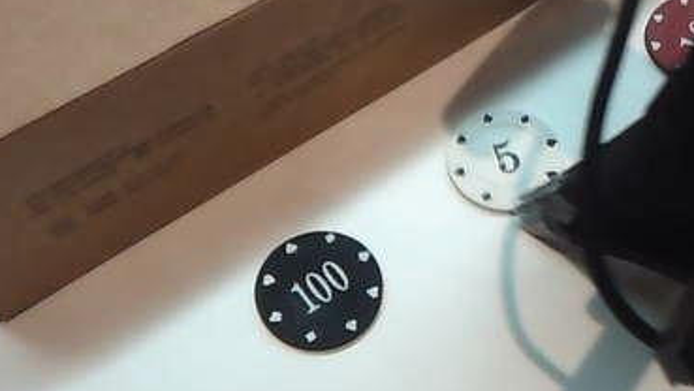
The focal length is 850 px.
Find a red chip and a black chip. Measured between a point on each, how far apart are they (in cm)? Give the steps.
Red chip: pixel (681, 17), depth ≈ 30.4 cm
Black chip: pixel (322, 277), depth ≈ 25.9 cm
Gap in the image plane ≈ 15.1 cm
Depth gap = 30.4 - 25.9 = 4.5 cm
Distance = sqrt(gap in the image plane^2 + depth gap^2) = sqrt(15.1^2 + 4.5^2) = 15.8 cm
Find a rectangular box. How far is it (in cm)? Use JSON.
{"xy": [49, 87], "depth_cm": 20.8}
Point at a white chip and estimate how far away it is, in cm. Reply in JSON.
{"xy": [501, 155], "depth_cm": 28.0}
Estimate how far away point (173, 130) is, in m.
0.237
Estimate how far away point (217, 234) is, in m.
0.266
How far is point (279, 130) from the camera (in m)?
0.266
